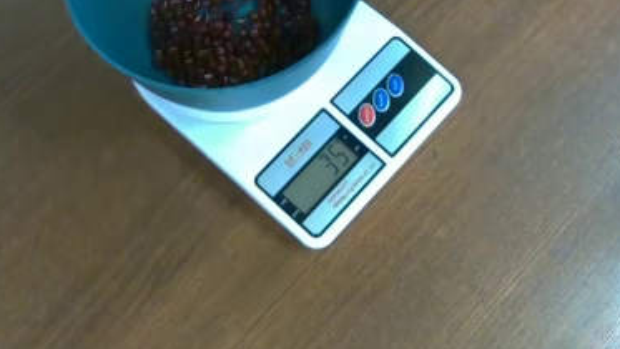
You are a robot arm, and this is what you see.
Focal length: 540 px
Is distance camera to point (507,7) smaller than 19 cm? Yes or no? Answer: No.
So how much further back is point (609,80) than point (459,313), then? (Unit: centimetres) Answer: The gap is 5.1 cm.
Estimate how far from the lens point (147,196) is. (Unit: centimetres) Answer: Around 36.6 cm.
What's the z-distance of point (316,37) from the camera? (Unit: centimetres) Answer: Somewhere near 35.6 cm.
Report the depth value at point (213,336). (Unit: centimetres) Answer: Point (213,336) sits about 33.4 cm away.
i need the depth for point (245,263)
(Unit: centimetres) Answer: I'd say 34.9 cm.
